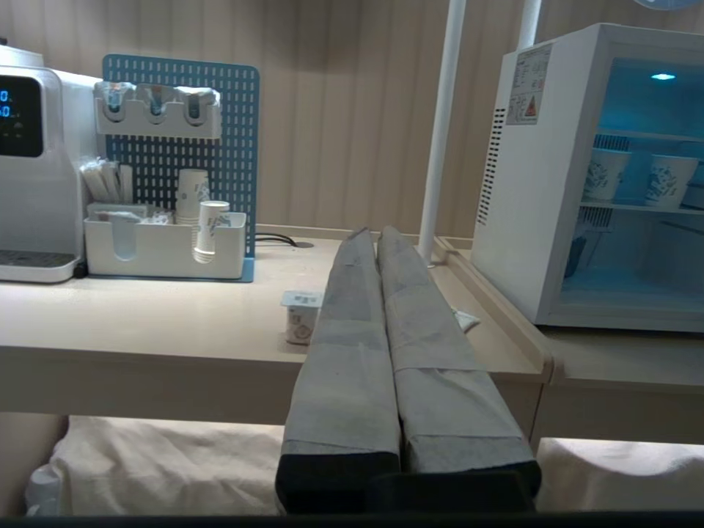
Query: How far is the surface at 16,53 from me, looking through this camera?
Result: I'd say 0.956 metres.
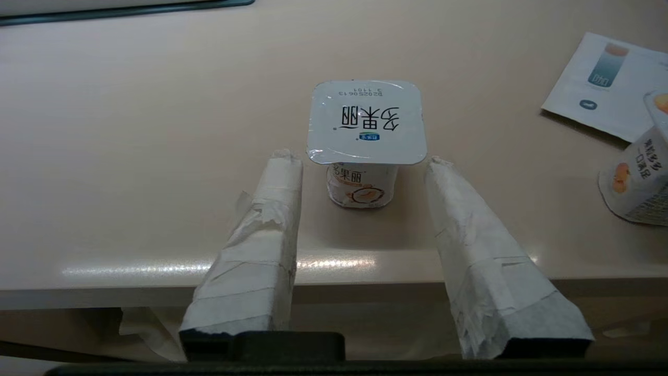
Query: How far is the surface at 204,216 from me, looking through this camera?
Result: I'd say 0.231 metres.
